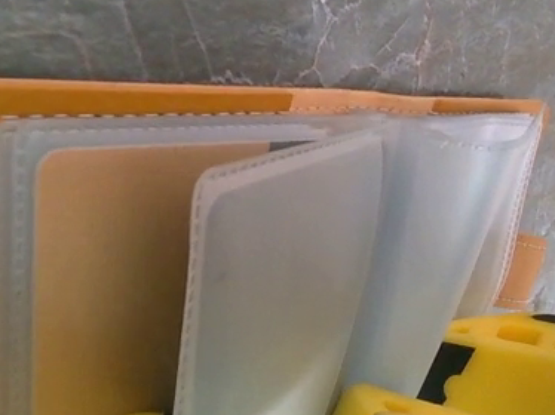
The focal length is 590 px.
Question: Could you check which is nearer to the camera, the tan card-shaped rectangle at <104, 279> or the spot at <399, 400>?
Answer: The tan card-shaped rectangle at <104, 279>

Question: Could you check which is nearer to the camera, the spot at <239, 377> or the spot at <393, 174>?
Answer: The spot at <239, 377>

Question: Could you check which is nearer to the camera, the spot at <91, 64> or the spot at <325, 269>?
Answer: The spot at <91, 64>

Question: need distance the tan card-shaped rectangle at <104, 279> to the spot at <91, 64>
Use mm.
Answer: ~28 millimeters

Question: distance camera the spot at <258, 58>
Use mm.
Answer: ~93 millimeters

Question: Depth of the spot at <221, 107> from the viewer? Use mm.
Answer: ~89 millimeters

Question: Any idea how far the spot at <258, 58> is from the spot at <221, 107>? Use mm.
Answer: ~11 millimeters

